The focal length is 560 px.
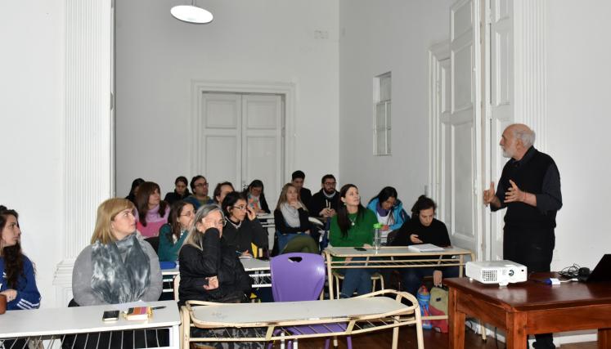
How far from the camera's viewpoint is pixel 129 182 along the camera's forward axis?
28.2 feet

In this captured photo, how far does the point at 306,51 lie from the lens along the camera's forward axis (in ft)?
30.8

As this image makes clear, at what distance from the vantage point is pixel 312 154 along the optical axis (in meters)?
9.48

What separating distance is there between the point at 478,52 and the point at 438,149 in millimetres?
1501

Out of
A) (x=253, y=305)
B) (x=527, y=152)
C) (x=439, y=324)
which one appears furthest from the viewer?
(x=439, y=324)

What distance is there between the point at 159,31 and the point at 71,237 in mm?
5620

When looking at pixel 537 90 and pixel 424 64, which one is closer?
pixel 537 90

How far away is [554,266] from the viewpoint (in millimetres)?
4398

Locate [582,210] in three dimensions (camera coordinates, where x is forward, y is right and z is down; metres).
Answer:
(4.46, 2.20, 0.29)

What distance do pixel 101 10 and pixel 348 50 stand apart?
5545mm

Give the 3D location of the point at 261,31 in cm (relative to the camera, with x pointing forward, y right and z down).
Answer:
(917, -72, -233)

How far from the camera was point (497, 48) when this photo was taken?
465 cm

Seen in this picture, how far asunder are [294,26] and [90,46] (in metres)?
5.78

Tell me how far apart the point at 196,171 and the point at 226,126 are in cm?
93

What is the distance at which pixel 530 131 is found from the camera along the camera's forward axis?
3721 mm

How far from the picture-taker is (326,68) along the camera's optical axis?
31.1 feet

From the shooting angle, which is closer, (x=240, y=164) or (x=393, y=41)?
(x=393, y=41)

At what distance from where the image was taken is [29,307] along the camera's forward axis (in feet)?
11.0

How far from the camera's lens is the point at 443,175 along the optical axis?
237 inches

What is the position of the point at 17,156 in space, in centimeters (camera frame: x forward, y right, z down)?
(384, -196, -12)

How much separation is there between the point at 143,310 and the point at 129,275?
726mm

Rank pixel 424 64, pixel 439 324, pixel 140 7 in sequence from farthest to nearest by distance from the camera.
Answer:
pixel 140 7 → pixel 424 64 → pixel 439 324

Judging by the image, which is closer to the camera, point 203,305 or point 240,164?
point 203,305
